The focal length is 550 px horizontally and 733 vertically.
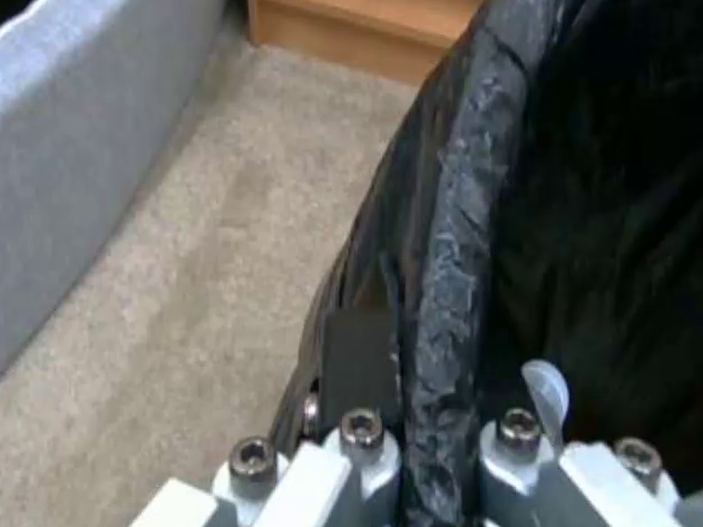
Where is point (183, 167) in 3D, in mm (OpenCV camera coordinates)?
(-189, -81, 619)

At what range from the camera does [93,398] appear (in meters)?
0.453

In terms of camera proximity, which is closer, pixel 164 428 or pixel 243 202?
pixel 164 428

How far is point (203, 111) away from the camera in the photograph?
0.677 m

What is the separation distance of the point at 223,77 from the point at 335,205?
0.228m

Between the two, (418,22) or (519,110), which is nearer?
(519,110)

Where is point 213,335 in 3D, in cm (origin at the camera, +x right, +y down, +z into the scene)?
(-12.6, 5.0, 49.8)

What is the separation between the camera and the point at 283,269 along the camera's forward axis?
550mm

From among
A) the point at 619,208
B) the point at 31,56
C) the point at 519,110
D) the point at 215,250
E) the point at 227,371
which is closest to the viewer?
the point at 519,110

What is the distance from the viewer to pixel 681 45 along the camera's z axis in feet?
0.549

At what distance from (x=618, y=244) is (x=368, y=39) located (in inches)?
22.10

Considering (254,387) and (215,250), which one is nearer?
(254,387)

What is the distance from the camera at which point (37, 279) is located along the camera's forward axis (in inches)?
18.14

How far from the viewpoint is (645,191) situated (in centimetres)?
20.1

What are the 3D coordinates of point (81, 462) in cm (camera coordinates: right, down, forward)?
(-21.2, 11.8, 42.1)

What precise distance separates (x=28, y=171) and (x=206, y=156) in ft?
0.760

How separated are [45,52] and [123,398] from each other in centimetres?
21.3

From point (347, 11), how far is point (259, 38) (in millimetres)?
137

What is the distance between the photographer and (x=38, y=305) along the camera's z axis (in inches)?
18.48

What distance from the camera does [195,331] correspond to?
49.9 cm

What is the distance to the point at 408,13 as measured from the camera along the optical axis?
2.340ft

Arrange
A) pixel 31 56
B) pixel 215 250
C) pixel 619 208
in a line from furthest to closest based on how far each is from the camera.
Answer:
1. pixel 215 250
2. pixel 31 56
3. pixel 619 208

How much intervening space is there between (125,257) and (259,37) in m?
0.336
